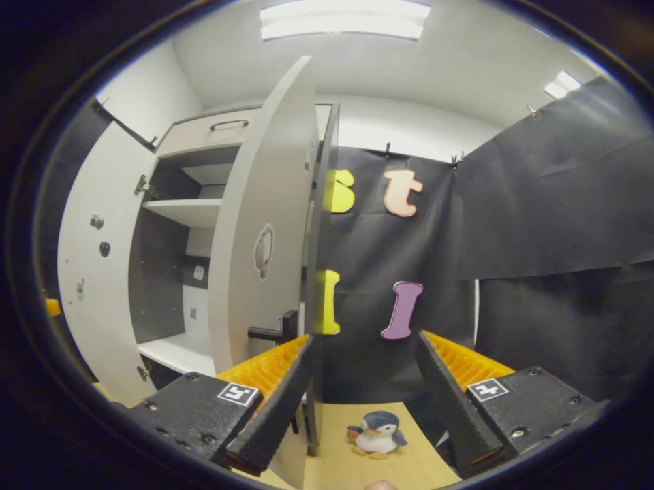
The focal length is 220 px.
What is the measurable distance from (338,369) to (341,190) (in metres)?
0.925

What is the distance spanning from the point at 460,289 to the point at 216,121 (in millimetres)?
1174

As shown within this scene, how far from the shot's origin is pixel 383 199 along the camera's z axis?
955 millimetres

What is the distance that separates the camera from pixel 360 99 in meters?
1.725

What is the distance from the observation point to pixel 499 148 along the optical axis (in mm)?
617

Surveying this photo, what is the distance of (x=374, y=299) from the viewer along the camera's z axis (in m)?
0.869

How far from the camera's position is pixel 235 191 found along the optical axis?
12.9 centimetres

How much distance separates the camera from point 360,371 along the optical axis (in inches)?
32.63

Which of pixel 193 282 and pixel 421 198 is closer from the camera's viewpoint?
pixel 193 282

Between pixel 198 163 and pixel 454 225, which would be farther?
pixel 454 225

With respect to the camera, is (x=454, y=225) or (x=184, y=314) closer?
(x=184, y=314)

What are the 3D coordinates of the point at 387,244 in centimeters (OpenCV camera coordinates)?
(25.8, -0.2, 90.8)

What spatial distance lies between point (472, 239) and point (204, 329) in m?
1.146

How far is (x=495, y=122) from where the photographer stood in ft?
5.339

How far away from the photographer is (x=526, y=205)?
505mm

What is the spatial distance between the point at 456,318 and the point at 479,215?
53.7cm

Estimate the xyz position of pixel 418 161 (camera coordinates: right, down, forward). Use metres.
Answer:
(0.473, -0.512, 1.010)

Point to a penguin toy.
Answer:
(376, 434)
